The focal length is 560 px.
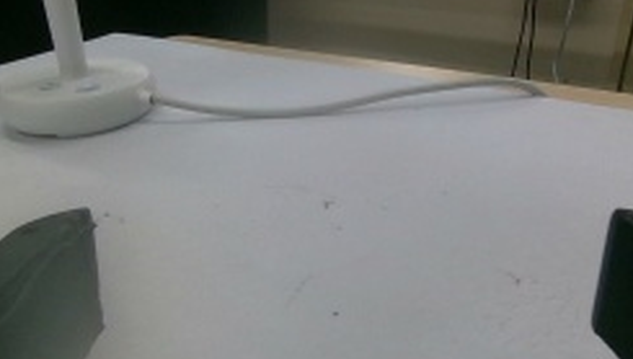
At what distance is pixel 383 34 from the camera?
166.8 centimetres

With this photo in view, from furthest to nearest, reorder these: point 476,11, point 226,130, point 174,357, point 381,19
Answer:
point 381,19, point 476,11, point 226,130, point 174,357

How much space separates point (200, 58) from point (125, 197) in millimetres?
286

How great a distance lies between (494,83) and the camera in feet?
1.456

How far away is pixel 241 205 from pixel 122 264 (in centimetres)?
7.1

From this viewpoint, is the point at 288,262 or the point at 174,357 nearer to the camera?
the point at 174,357

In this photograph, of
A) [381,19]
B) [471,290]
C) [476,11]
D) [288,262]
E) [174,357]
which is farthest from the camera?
[381,19]

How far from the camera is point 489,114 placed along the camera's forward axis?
0.400 m

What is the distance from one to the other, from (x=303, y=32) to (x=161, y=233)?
1.613 metres

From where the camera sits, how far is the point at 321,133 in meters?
0.380

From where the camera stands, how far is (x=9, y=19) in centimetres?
96.8

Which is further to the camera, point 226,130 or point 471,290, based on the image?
point 226,130

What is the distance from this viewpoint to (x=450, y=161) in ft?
1.100

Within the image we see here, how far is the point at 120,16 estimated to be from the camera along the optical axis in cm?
117.5

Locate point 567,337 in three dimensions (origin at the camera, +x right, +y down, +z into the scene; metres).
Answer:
(0.090, 0.057, 0.202)

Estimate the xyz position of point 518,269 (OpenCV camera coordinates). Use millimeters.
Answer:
(85, 38, 239)

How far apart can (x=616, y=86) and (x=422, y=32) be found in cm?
51.3

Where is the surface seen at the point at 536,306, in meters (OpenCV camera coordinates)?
(0.085, 0.049, 0.218)

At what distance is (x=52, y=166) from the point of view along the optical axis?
13.66 inches

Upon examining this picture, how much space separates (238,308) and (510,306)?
0.347 feet

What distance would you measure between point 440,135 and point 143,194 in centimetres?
19.1

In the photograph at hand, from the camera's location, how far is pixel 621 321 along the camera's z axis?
94 mm

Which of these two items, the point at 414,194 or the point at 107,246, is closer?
the point at 107,246
